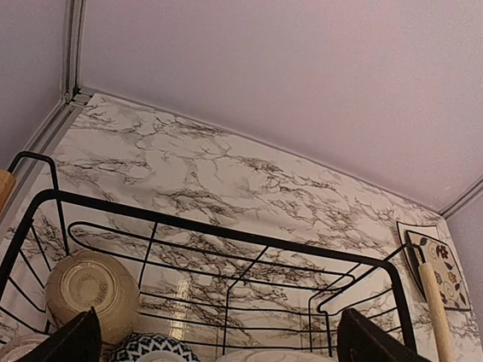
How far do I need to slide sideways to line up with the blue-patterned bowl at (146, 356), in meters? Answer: left: 0.07 meters
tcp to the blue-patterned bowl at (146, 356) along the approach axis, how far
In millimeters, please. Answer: roughly 87 millimeters
